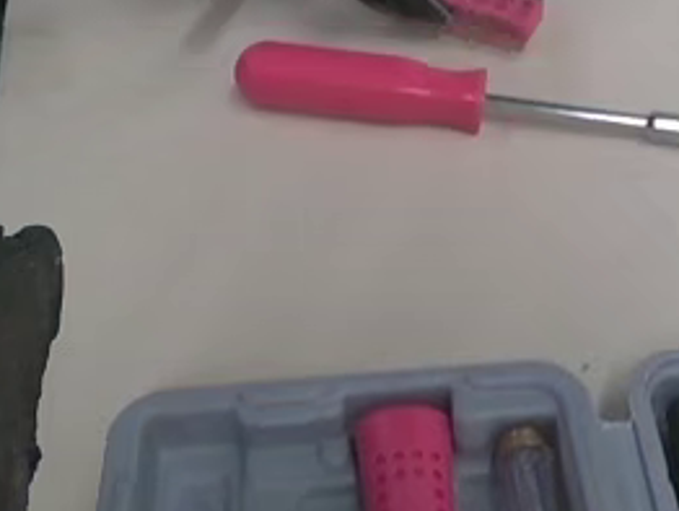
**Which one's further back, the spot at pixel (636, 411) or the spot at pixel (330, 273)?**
The spot at pixel (330, 273).

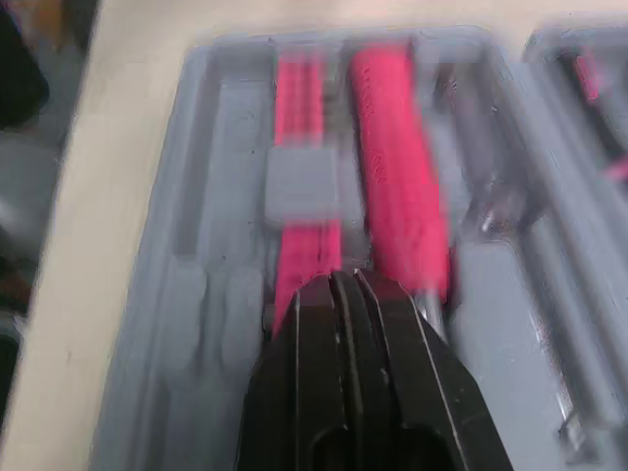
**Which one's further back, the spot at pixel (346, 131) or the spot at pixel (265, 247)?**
The spot at pixel (346, 131).

